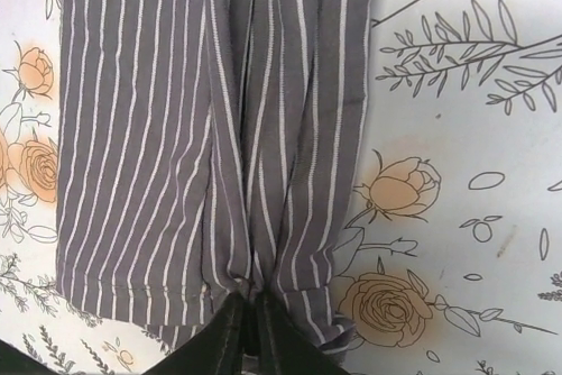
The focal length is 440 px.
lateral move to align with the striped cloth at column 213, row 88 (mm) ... left: 11
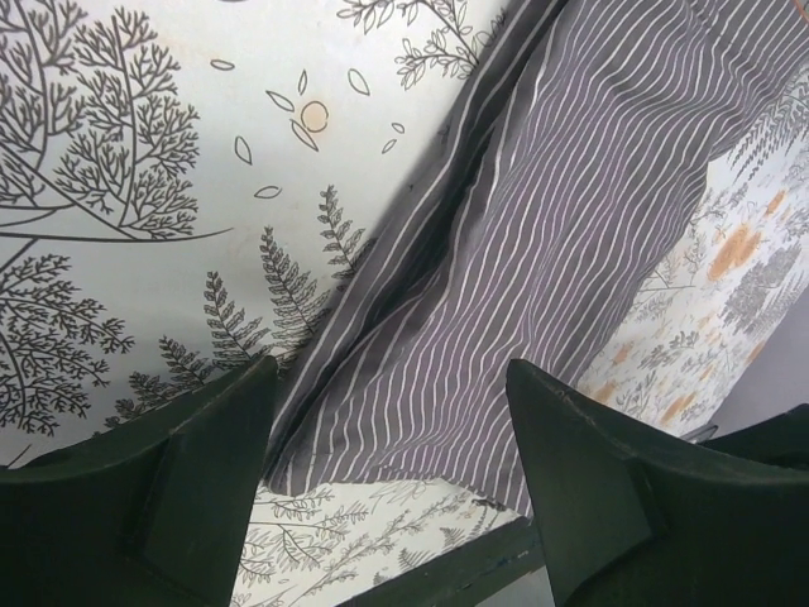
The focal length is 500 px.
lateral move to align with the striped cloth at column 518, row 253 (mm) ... right: 47
